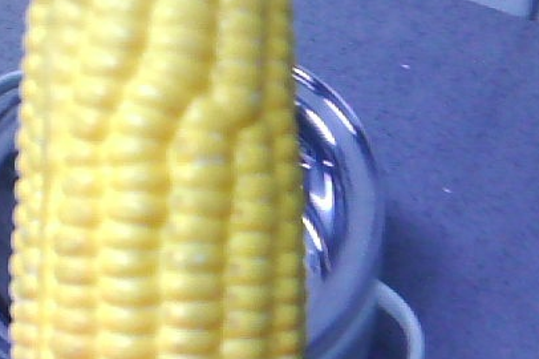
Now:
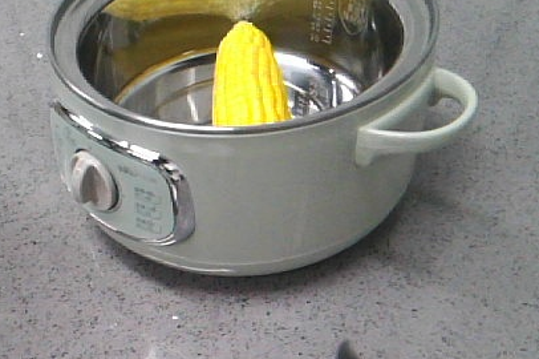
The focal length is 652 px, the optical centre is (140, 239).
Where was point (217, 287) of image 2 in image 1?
out of view
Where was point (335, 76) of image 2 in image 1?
hidden
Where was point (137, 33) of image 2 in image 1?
hidden
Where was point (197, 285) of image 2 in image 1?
out of view
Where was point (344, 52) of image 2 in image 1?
hidden
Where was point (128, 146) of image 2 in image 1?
out of view
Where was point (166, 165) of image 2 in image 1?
out of view
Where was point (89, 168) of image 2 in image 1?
out of view
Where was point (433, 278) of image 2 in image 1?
out of view
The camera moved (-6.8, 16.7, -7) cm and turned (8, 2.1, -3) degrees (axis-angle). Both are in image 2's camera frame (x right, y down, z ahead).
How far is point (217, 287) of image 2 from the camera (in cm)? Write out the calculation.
Same point in image 1: out of view, so can't triangulate
Depth by eye ≈ 43.5 cm
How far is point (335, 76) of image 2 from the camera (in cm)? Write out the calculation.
Same point in image 1: hidden, so can't triangulate
Depth by eye ≈ 48.3 cm
